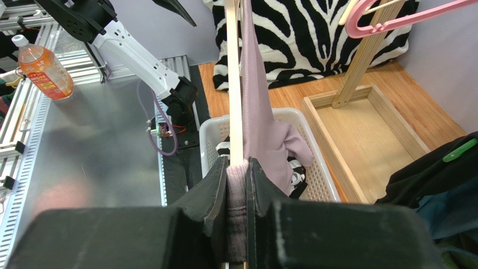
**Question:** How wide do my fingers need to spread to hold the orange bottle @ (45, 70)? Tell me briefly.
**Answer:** About 0.101 meters across.

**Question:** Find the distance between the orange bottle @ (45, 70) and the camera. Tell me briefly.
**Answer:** 0.703 meters, roughly.

